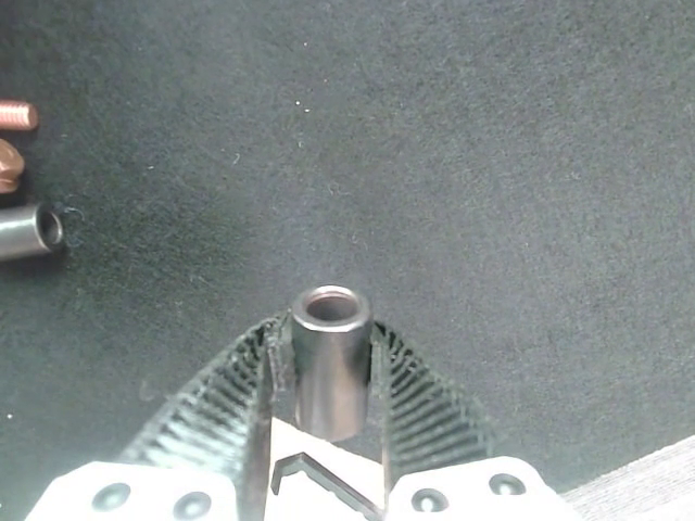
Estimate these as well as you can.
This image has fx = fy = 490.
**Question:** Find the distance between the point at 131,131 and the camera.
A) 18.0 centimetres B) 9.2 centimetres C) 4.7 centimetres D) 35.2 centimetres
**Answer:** A) 18.0 centimetres

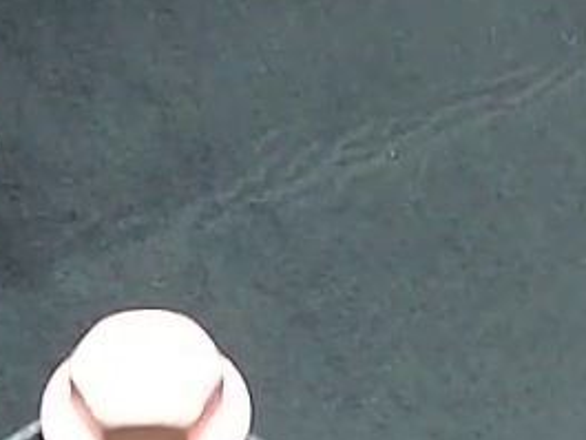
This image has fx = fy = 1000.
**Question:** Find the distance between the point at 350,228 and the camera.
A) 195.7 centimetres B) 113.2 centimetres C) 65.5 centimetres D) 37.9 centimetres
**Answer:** D) 37.9 centimetres

